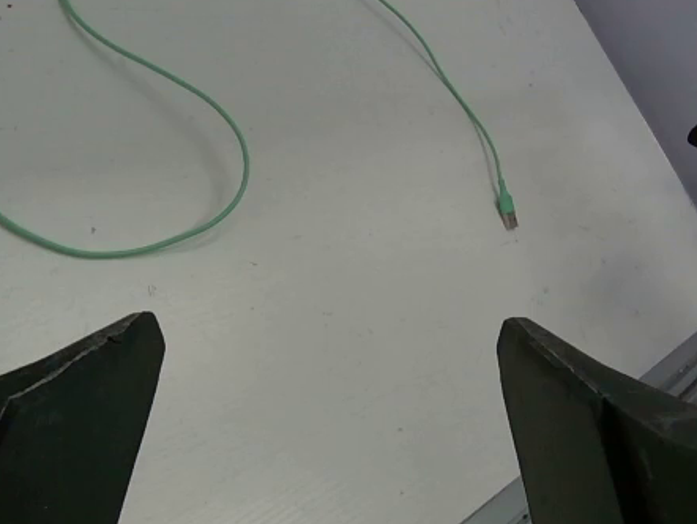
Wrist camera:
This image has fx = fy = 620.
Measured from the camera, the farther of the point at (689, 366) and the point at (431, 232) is the point at (689, 366).
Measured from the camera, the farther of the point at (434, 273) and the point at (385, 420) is the point at (434, 273).
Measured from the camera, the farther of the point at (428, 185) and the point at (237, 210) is the point at (428, 185).
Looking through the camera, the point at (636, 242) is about 63cm away.
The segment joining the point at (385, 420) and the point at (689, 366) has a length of 37cm.
